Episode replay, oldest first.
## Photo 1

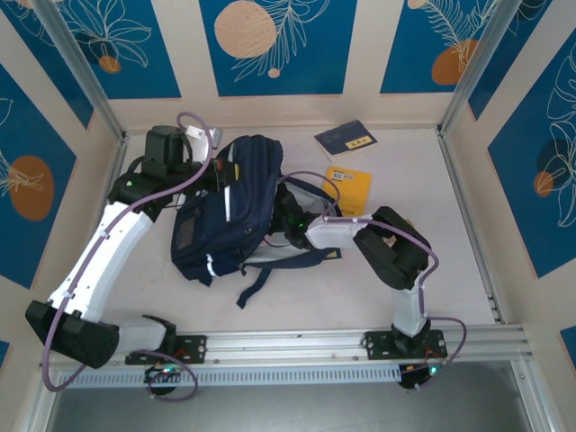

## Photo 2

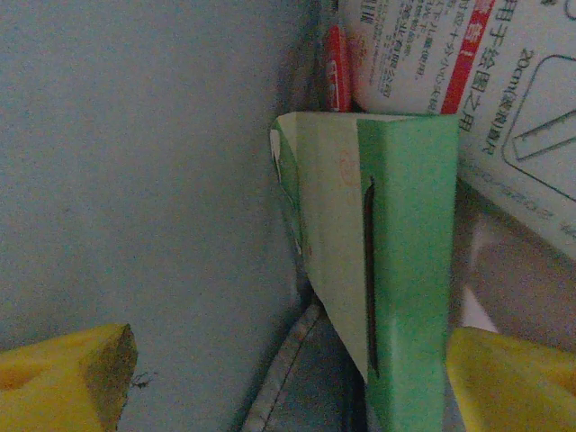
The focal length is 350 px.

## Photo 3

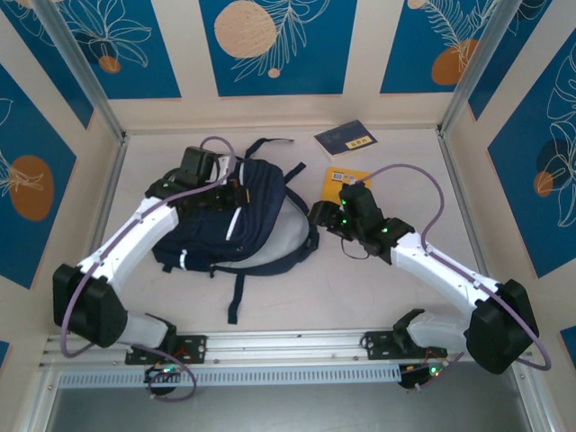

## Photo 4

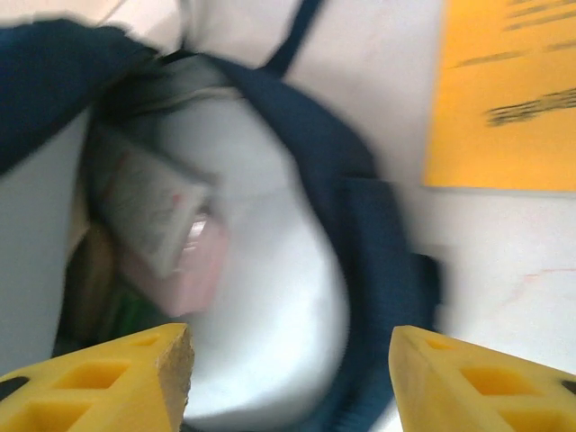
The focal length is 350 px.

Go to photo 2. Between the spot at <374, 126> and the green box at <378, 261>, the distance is 0.04 m.
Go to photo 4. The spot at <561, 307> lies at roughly 0.18 m from the camera.
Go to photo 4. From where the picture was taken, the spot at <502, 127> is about 0.19 m away.
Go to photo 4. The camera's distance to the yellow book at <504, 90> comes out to 0.19 m.
